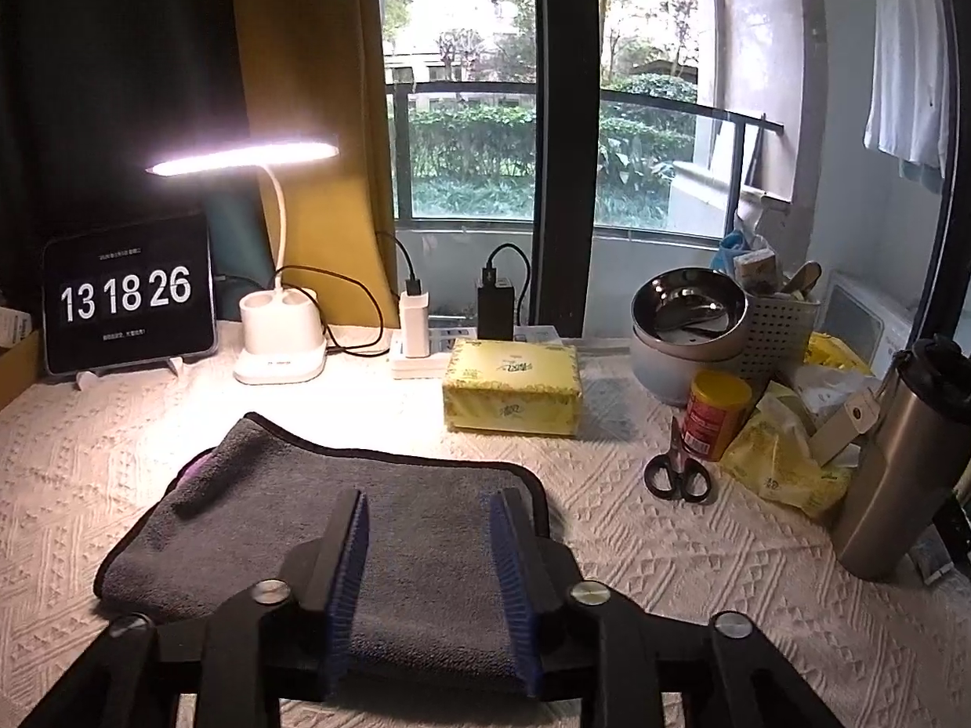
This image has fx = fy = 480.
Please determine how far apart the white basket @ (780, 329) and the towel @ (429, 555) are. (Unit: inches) 16.4 in.
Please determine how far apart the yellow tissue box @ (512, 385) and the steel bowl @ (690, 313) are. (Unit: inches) 8.2 in.
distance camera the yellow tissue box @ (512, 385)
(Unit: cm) 40.7 cm.
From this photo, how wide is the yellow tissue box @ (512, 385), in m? 0.121 m.
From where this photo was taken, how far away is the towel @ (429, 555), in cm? 30.4 cm.
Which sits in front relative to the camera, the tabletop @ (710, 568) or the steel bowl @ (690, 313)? The tabletop.
